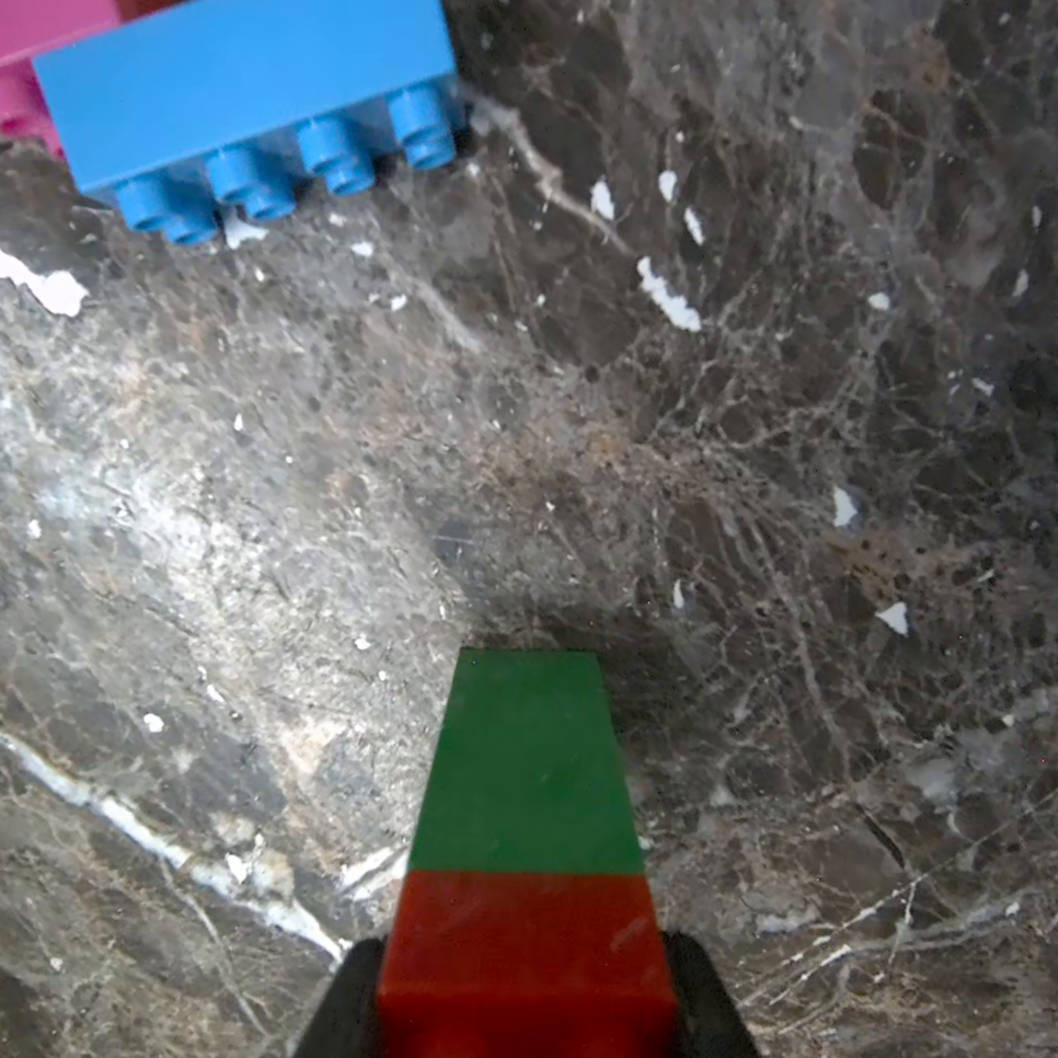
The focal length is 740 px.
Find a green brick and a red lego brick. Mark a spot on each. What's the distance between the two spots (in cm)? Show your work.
Green brick: at (526, 805), depth ≈ 11.0 cm
Red lego brick: at (526, 992), depth ≈ 7.8 cm
Gap in the image plane ≈ 0.8 cm
Depth gap = 11.0 − 7.8 = 3.2 cm
Total distance = √(gap in the image plane² + depth gap²) = √(0.8² + 3.2²) = 3.3 cm
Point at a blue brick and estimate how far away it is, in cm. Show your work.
Position in the image: (249, 93)
Opposite edges: (71, 163), (449, 39)
Size in the image = √((449 − 71)² + (163 − 39)²) = 398 px
Real size ≈ 6.3 cm
Distance from the camera = focal length × real size / size in the image = 740 × 6.3 / 398 = 11.7 cm
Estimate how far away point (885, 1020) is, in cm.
19.4
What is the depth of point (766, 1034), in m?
0.195
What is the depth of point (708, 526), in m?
0.164
